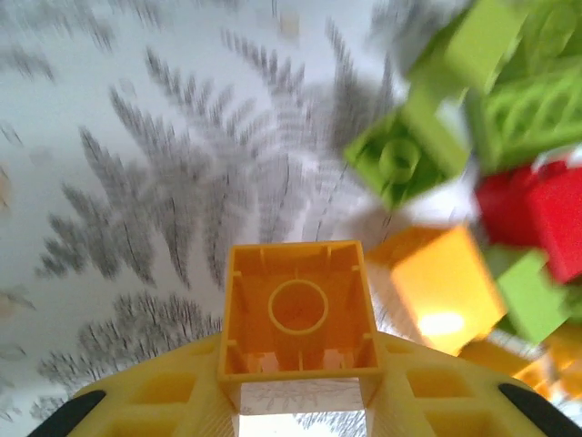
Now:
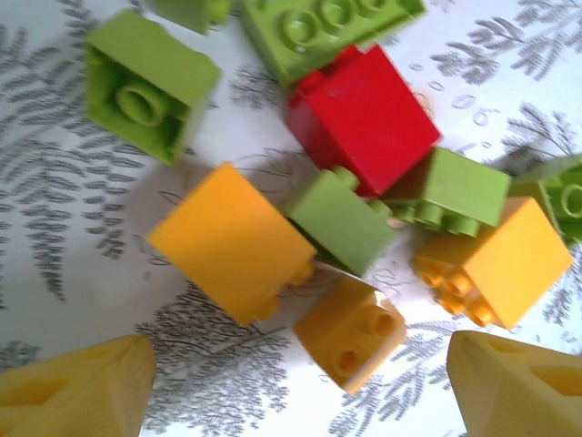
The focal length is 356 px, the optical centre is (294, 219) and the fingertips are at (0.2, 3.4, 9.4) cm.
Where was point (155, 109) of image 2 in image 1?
[411, 169]
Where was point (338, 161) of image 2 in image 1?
[531, 245]
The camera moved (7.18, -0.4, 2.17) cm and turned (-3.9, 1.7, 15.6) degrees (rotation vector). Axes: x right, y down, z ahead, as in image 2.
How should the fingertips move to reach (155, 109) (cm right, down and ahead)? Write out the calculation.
Same point in image 1: (411, 169)
Lens distortion: small
Corrected for the turn = (411, 169) rotated by (3.9, -1.7, -15.6) degrees = (380, 116)
Disparity in x = 380 − 155 = 225 px
Pixels from centre = 380 − 294 = 86 px
Depth = (focal length × move right − pixels from centre × move ahead) ÷ disparity = (356 × 7.18 − 86 × 2.17) ÷ 225 = (2556.08 − 186.62) ÷ 225 = 2369.46 ÷ 225 = 10.5 cm
Right of the camera = (x − centre x) × depth ÷ focal length = (155 − 294) × 10.5 ÷ 356 = -4.1 cm
Down from the camera = (y − centre y) × depth ÷ focal length = (109 − 219) × 10.5 ÷ 356 = -3.2 cm
Offset = (right, down, depth) − fingertips = (-4.1, -3.2, 10.5) − (0.2, 3.4, 9.4) = (-4.3, -6.6, 1.1) cm
Would the fingertips close on that exact spot? no
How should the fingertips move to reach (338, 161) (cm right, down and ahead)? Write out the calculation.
Same point in image 1: (531, 245)
Lens distortion: small
Corrected for the turn = (531, 245) rotated by (3.9, -1.7, -15.6) degrees = (512, 159)
Disparity in x = 512 − 338 = 174 px
Pixels from centre = 512 − 294 = 218 px
Depth = (focal length × move right − pixels from centre × move ahead) ÷ disparity = (356 × 7.18 − 218 × 2.17) ÷ 174 = (2556.08 − 473.06) ÷ 174 = 2083.02 ÷ 174 = 12.0 cm
Right of the camera = (x − centre x) × depth ÷ focal length = (338 − 294) × 12.0 ÷ 356 = 1.5 cm
Down from the camera = (y − centre y) × depth ÷ focal length = (161 − 219) × 12.0 ÷ 356 = -2.0 cm
Offset = (right, down, depth) − fingertips = (1.5, -2.0, 12.0) − (0.2, 3.4, 9.4) = (1.3, -5.4, 2.6) cm
Would the fingertips close on that exact spot? no
